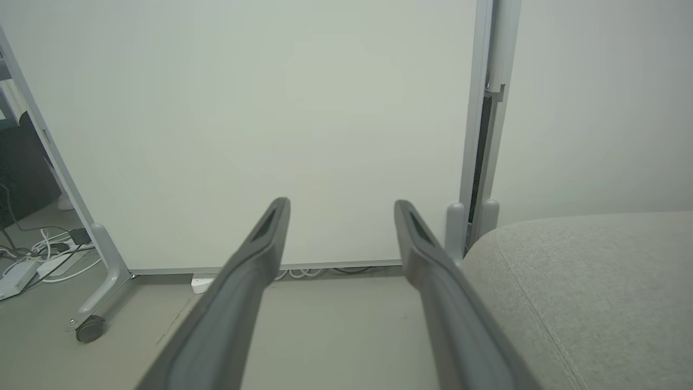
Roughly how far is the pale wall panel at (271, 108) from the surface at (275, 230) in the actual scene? roughly 510 millimeters
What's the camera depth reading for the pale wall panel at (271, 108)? roughly 547 millimeters
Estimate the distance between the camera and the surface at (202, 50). roughly 503 millimeters
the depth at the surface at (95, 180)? roughly 638 millimeters
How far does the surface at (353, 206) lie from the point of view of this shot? roughly 644 millimeters
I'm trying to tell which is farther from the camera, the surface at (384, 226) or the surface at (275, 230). the surface at (384, 226)
